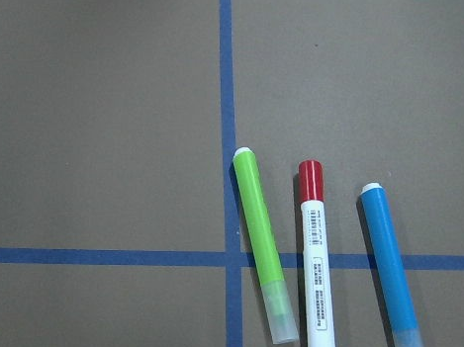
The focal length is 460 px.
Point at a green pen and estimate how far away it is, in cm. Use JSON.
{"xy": [283, 330], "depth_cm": 26.5}
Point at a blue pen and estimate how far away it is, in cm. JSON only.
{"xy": [409, 346], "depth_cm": 26.2}
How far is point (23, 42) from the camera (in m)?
0.366
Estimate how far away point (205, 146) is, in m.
0.328
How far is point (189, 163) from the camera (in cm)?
32.2
